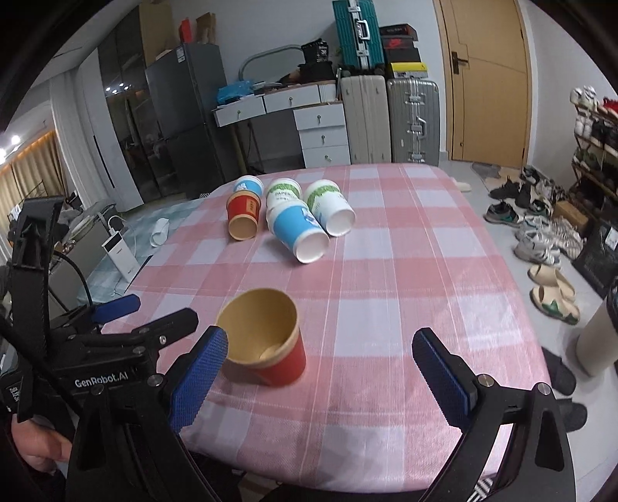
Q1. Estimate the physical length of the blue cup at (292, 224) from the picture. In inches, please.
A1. 4.0 in

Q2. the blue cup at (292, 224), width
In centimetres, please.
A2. 5.6 cm

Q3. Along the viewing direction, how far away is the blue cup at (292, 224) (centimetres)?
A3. 32.8 cm

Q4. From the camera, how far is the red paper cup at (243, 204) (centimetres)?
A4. 41.1 cm

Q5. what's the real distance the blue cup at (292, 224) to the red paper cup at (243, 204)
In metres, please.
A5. 0.143 m

